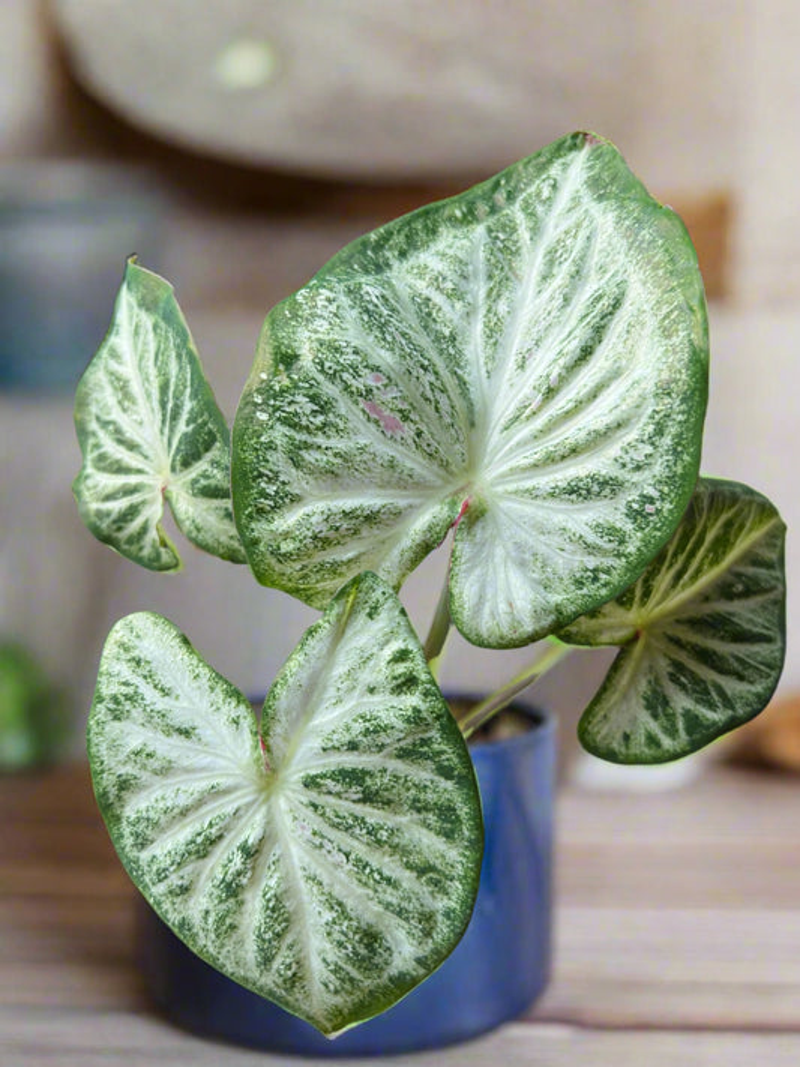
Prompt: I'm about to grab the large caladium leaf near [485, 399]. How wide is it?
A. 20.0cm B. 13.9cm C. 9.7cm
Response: B

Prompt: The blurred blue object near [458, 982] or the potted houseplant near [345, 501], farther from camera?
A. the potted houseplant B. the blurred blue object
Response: B

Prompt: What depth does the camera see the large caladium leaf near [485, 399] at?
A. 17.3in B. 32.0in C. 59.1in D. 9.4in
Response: A

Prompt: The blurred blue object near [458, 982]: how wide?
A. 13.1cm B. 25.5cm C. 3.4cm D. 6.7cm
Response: A

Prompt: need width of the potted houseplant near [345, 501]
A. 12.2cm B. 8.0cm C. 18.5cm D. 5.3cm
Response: C

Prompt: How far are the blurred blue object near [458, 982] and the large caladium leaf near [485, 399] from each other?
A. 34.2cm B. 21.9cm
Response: B

